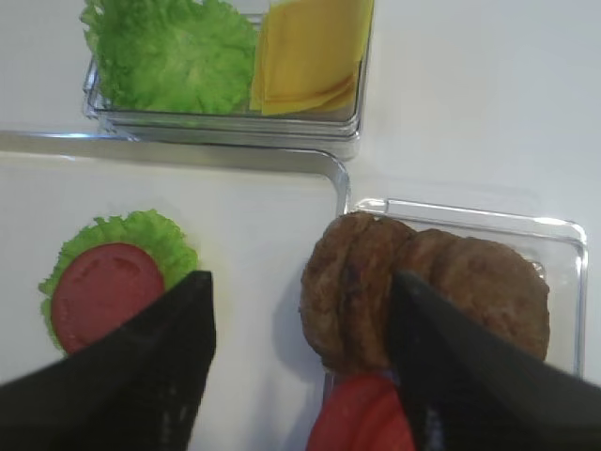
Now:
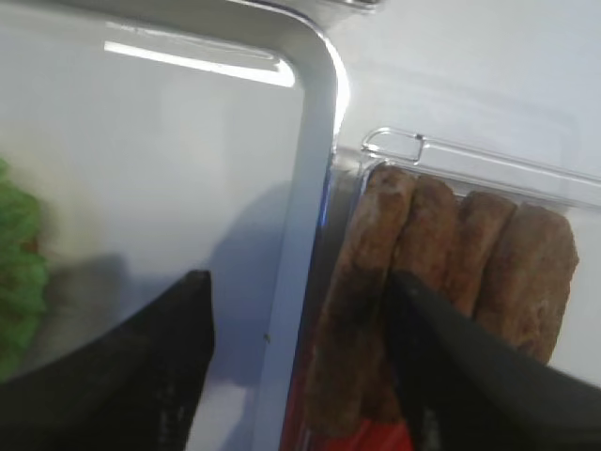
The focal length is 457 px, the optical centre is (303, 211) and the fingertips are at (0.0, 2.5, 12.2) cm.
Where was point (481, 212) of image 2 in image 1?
[424, 237]
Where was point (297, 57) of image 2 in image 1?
[330, 175]
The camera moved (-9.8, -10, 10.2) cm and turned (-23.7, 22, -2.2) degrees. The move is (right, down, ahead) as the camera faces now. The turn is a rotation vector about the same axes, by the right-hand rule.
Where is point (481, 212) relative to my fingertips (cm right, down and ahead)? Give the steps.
Match in image 1: (424, 237)
Lens distortion: small
With the camera's turn undone = (424, 237) rotated by (23.7, -22, 2.2) degrees = (248, 42)
Shift in x = 248 - 481 = -233 px
Pixels from centre = 248 - 303 = -55 px
Depth = (focal length * move right - pixels from centre * move ahead) / shift = (457 * (-9.8) - (-55) * 10.2) / (-233) = (-4478.6 - (-561)) / (-233) = -3917.6 / (-233) = 16.8 cm
Right of the camera = (x - centre x) * depth / focal length = (481 - 303) * 16.8 / 457 = 6.5 cm
Down from the camera = (y - centre y) * depth / focal length = (212 - 211) * 16.8 / 457 = 0.0 cm
Offset = (right, down, depth) - fingertips = (6.5, 0.0, 16.8) - (0.0, 2.5, 12.2) = (6.5, -2.5, 4.6) cm
Between the fingers? no
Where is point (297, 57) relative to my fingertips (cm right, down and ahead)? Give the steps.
Match in image 1: (330, 175)
Lens distortion: small
With the camera's turn undone = (330, 175) rotated by (23.7, -22, 2.2) degrees = (143, -48)
Shift in x = 143 - 297 = -154 px
Pixels from centre = 143 - 303 = -160 px
Depth = (focal length * move right - pixels from centre * move ahead) / shift = (457 * (-9.8) - (-160) * 10.2) / (-154) = (-4478.6 - (-1632)) / (-154) = -2846.6 / (-154) = 18.5 cm
Right of the camera = (x - centre x) * depth / focal length = (297 - 303) * 18.5 / 457 = -0.2 cm
Down from the camera = (y - centre y) * depth / focal length = (57 - 211) * 18.5 / 457 = -6.2 cm
Offset = (right, down, depth) - fingertips = (-0.2, -6.2, 18.5) - (0.0, 2.5, 12.2) = (-0.2, -8.7, 6.3) cm
Between the fingers? no
